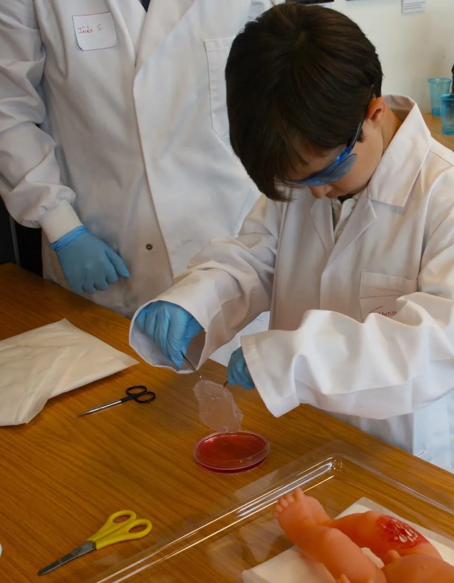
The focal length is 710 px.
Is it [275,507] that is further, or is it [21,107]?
[21,107]

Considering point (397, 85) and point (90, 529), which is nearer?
point (90, 529)

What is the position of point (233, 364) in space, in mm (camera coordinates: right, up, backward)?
(9, -99, -958)

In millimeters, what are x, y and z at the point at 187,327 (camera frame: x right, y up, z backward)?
(-64, -58, -1130)

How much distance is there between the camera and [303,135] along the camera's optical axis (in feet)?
2.81

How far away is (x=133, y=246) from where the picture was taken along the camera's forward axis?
1582 mm

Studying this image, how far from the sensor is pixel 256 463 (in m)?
0.95

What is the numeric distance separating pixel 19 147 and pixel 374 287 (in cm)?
86

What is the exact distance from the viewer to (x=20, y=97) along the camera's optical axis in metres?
1.52

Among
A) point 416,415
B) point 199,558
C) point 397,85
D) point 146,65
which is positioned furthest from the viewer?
point 397,85

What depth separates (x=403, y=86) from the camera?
9.37ft

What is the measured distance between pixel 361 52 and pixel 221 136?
0.68 meters

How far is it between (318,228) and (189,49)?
0.56m

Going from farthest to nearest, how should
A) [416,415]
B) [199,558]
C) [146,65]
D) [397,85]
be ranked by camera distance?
1. [397,85]
2. [146,65]
3. [416,415]
4. [199,558]

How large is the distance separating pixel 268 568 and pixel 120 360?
1.83ft

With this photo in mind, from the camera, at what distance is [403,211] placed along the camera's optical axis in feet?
3.42

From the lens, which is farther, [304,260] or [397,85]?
[397,85]

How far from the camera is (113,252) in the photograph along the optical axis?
157 cm

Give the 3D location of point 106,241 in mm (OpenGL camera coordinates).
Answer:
(-278, 116, -1623)

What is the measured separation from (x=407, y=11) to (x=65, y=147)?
1713mm

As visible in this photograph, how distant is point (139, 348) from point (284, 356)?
344mm

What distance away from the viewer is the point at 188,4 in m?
1.46

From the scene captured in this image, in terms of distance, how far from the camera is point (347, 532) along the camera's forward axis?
769 millimetres
